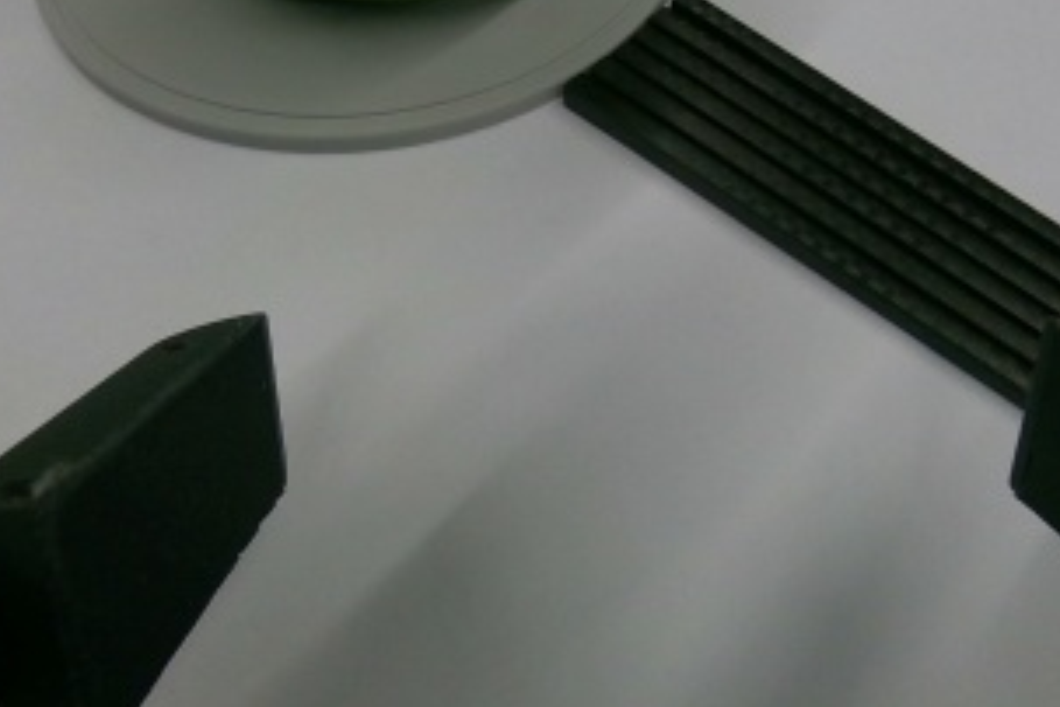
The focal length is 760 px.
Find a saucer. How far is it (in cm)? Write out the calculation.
Location: (365, 82)
Opposite edges: (40, 10), (652, 10)
Apparent span = 652 − 40 = 612 px
Physical span ≈ 13.6 cm
Depth = focal length × physical span ÷ apparent span = 760 × 13.6 ÷ 612 = 16.9 cm
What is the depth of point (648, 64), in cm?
16.0
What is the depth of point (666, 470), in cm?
12.2
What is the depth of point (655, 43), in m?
0.163
